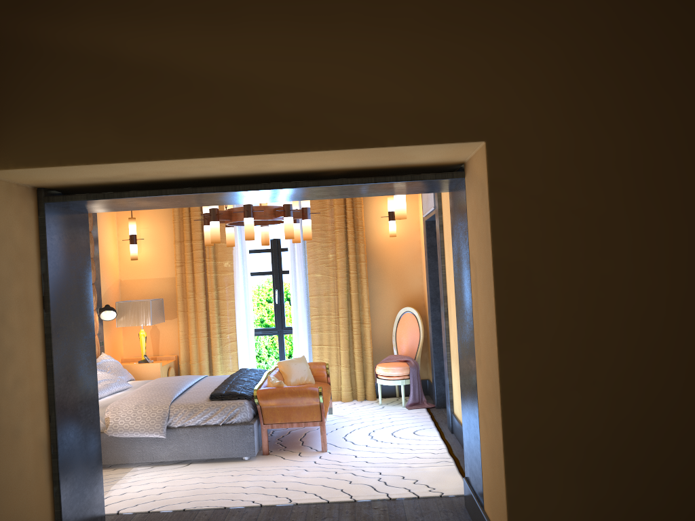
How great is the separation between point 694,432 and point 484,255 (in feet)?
4.30

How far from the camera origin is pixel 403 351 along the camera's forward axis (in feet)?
24.4

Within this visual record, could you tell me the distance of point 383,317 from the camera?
7.72 metres

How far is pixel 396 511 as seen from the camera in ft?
13.2

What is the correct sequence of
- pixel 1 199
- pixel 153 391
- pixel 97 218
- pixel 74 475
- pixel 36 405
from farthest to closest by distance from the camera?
pixel 97 218, pixel 153 391, pixel 74 475, pixel 36 405, pixel 1 199

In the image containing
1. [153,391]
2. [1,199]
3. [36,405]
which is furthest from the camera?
[153,391]

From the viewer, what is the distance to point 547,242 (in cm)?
291

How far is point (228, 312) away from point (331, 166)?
4604mm

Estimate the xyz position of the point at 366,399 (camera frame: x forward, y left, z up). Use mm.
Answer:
(7531, -242, -1579)

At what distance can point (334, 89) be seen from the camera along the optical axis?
9.59 ft

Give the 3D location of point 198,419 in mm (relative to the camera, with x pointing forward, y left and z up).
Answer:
(5266, 1304, -1282)

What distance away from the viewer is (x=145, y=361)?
7168 mm

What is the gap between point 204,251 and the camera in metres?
7.60

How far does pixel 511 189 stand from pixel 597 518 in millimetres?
1644

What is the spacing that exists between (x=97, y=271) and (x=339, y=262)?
2852 millimetres

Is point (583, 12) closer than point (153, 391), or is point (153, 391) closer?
point (583, 12)

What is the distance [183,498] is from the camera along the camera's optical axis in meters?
4.44

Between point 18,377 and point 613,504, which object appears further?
point 18,377

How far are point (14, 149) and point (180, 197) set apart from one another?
2.96 ft

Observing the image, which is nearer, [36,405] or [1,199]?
[1,199]

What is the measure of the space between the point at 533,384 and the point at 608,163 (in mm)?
1134

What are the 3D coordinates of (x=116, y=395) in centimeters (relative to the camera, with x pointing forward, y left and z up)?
(597, 229, -121)

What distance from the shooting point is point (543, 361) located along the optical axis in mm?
2910
